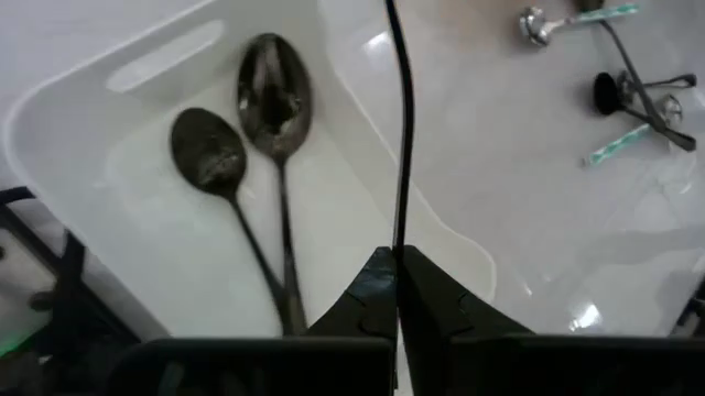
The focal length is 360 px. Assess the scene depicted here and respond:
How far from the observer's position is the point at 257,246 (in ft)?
0.73

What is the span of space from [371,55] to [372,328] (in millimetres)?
242

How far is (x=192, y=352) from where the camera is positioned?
0.04m

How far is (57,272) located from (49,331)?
0.03 metres

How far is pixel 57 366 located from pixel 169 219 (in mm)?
88

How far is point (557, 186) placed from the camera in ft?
1.08

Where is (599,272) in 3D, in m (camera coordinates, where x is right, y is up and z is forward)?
(0.238, -0.069, 0.345)

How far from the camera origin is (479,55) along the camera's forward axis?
11.84 inches

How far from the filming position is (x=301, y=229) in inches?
9.25

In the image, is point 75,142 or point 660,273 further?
point 660,273

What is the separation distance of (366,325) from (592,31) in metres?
0.42

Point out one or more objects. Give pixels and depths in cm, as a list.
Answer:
- white bin [131,99]: 20.0 cm

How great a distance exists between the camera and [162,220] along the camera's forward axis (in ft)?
0.67

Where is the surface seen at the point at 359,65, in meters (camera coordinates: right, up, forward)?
(0.003, 0.099, 0.260)

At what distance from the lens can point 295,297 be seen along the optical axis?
0.749 ft

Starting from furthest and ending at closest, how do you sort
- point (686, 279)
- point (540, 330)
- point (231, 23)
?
point (686, 279)
point (540, 330)
point (231, 23)

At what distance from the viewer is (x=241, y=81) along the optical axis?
0.694 ft

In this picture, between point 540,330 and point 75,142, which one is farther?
point 540,330
